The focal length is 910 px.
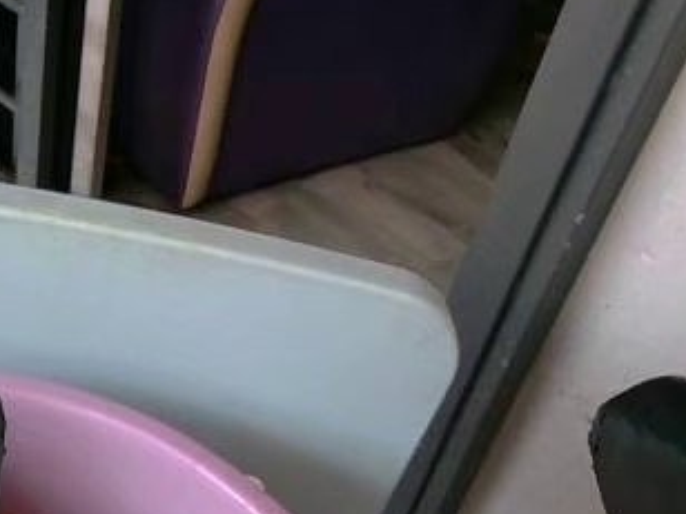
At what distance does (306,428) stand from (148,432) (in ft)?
0.27

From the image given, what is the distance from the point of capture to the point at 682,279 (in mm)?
709

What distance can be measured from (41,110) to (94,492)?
0.85 meters

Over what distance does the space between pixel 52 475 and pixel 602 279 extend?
0.51 metres

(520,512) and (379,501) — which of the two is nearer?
(379,501)

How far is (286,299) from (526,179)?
0.38 meters

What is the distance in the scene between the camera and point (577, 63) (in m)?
0.67

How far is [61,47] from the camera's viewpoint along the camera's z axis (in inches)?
44.99

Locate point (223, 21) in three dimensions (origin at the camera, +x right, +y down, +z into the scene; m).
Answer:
(-0.172, -0.332, 1.316)

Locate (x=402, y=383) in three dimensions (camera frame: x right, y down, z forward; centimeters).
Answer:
(2.5, 5.6, 39.9)

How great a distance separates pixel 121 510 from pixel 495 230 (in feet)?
1.50

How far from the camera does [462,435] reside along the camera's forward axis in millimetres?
810

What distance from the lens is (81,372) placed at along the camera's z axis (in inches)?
15.17

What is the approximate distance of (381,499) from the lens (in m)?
0.42

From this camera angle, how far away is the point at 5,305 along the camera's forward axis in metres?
0.37

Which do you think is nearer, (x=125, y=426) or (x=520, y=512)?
(x=125, y=426)

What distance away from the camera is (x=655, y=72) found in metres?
0.65

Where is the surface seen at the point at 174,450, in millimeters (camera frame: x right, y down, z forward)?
(-66, 76, 347)

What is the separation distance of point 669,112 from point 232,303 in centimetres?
42.6

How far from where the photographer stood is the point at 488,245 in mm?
750

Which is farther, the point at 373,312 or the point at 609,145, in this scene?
the point at 609,145
